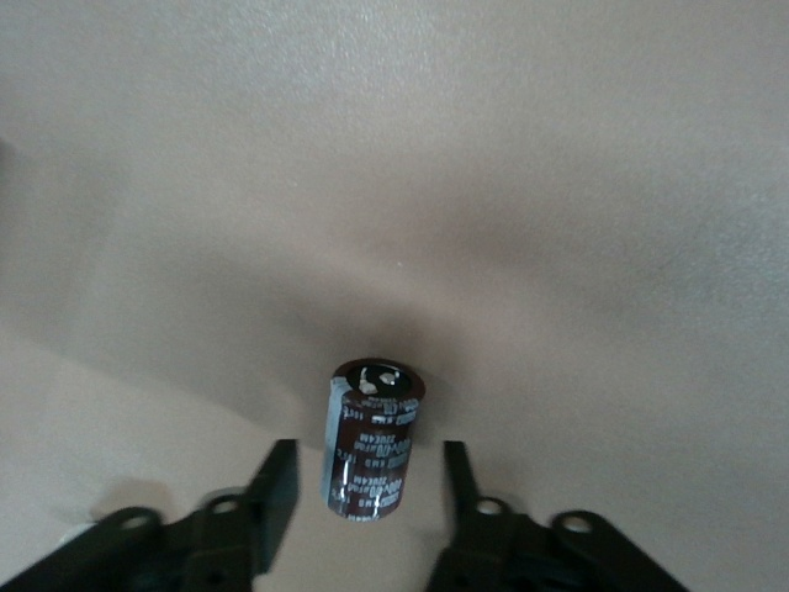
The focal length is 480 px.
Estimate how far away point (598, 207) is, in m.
0.140
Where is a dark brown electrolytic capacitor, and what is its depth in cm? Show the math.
Pixel: (372, 438)
Edge pixels: (362, 520), (381, 359)
Size in pixels = √((381 − 362)² + (520 − 359)²) = 162 px
Real size ≈ 5.3 cm
Distance from the camera = focal length × real size / size in pixels = 480 × 5.3 / 162 = 15.7 cm
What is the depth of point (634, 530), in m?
0.175
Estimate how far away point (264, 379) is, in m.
0.178
